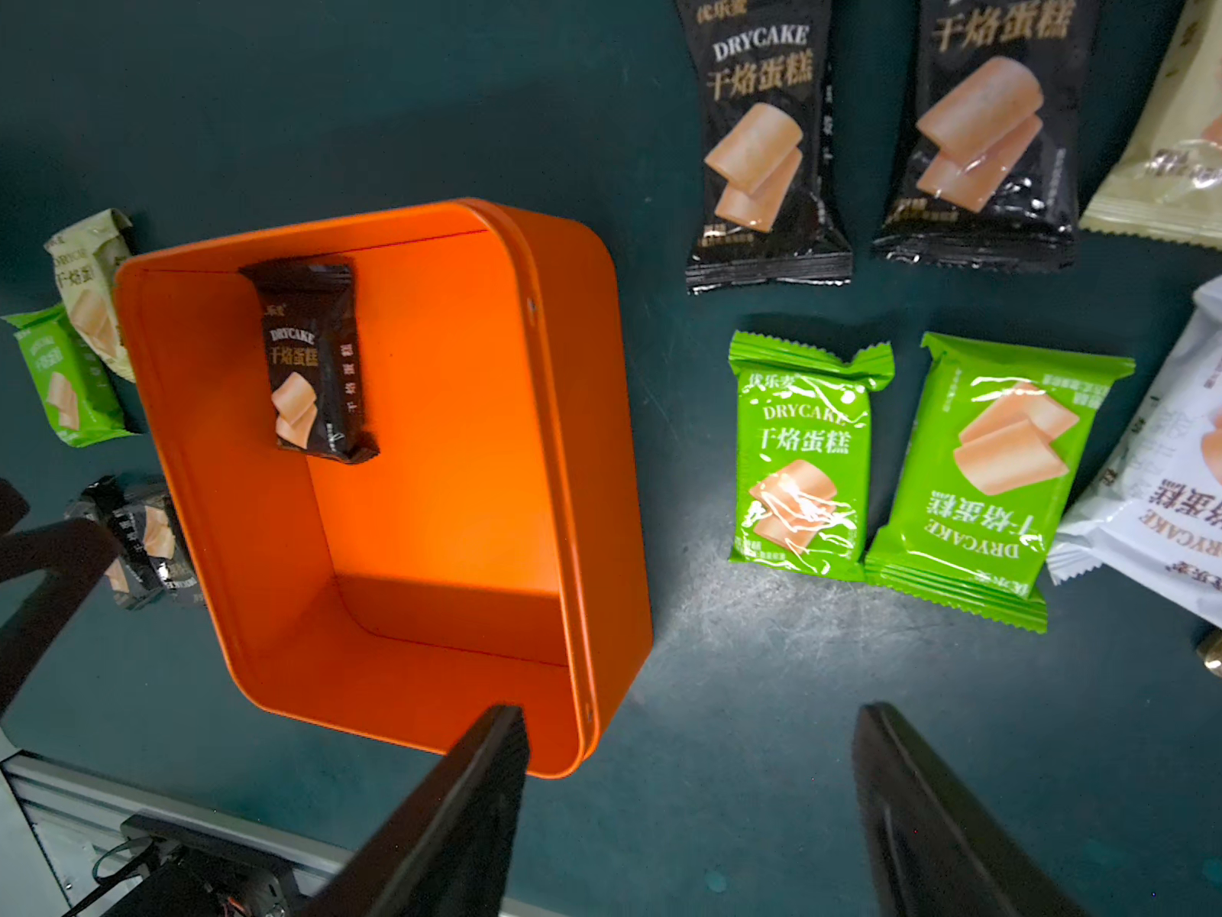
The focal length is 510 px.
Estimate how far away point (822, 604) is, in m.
0.201
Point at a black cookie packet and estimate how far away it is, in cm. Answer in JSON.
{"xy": [984, 199], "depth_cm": 13.9}
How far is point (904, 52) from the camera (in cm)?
15.1
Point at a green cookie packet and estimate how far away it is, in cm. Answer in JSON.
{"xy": [1010, 403], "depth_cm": 15.0}
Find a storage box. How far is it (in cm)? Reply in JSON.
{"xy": [425, 584], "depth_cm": 26.4}
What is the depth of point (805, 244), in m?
0.162
